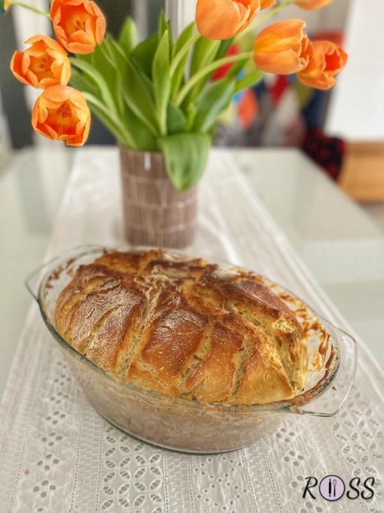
Please give distance of the golden brown crust seen at 184,328 from the glass dish handle seen at 341,378. Roughly is fine. Between the golden brown crust seen at 184,328 and the glass dish handle seen at 341,378, the distance is 16 cm.
Tell which is farther away: the green flower stem seen at 208,72 or the glass dish handle seen at 341,378. Given the green flower stem seen at 208,72 and the glass dish handle seen at 341,378, the farther one from the lens is the green flower stem.
As seen in the photo, which lies farther from the camera: point 369,245 or the oval glass baking dish? In terms of distance to the camera, between point 369,245 and the oval glass baking dish the larger belongs to point 369,245.
i need the depth for the transparent glass rim
Roughly is fine. The camera is separated from the transparent glass rim by 50 cm.
In this picture, how far from the camera is the golden brown crust? Roughly is fine. The camera sees the golden brown crust at a depth of 54 cm.
How far is the oval glass baking dish seen at 192,413 away from the transparent glass rim seen at 151,394? Roughly is fine. The Euclidean distance from the oval glass baking dish seen at 192,413 to the transparent glass rim seen at 151,394 measures 4 cm.
From where this photo was taken, how far away is point 264,341? Roughly is fine. The camera is separated from point 264,341 by 55 cm.
